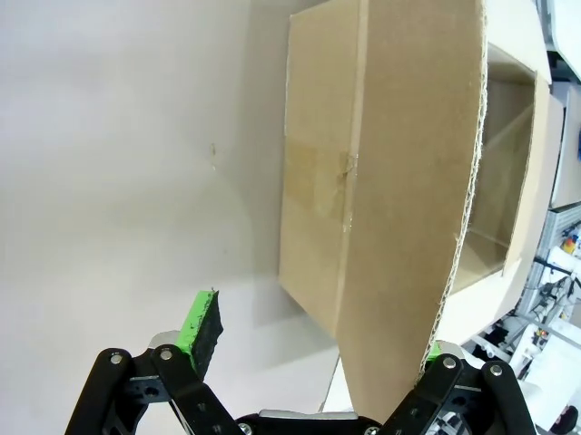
(1) The whole box at [318, 181] is how far from the camera?
(1) 132 mm
(2) 241 mm
Solution: 2
(2) Estimate the distance between the camera and the spot at pixel [442, 175].
(1) 27 mm
(2) 106 mm
(3) 53 mm
(4) 14 mm
Solution: 2
(3) Work out which of the spot at pixel [274, 182] and the spot at pixel [311, 153] is closer to the camera.
(1) the spot at pixel [274, 182]
(2) the spot at pixel [311, 153]
Solution: 2
